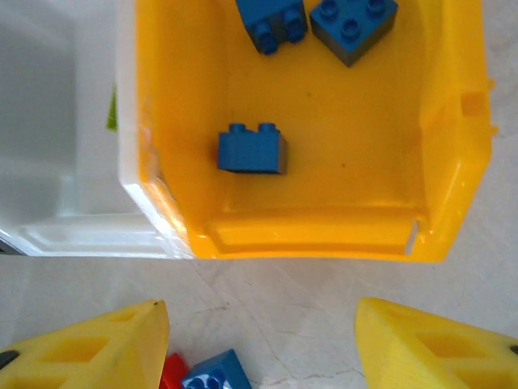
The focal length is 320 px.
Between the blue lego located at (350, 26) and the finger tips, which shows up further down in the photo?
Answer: The finger tips.
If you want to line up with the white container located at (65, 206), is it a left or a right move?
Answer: Left.
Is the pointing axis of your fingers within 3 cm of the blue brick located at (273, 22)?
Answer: No.
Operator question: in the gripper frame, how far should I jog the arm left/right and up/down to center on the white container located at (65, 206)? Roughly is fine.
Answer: 5 in left / 1 in down.
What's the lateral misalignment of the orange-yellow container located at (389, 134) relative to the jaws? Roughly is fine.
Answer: 3 in right.
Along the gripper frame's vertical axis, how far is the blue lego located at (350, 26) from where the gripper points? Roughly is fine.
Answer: 3 in up.
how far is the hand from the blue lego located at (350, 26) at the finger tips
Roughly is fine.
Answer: 6 in.
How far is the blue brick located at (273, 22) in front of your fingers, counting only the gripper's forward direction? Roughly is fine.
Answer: 5 in.
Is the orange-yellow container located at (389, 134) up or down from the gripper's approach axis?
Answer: Up.
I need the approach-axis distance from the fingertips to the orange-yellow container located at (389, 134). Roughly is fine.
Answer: 4 in.
